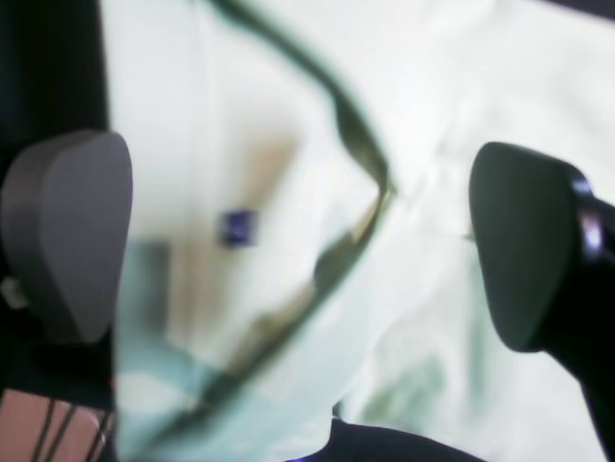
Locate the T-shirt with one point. (x=436, y=113)
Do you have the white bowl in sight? No.
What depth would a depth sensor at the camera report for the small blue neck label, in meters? 0.203
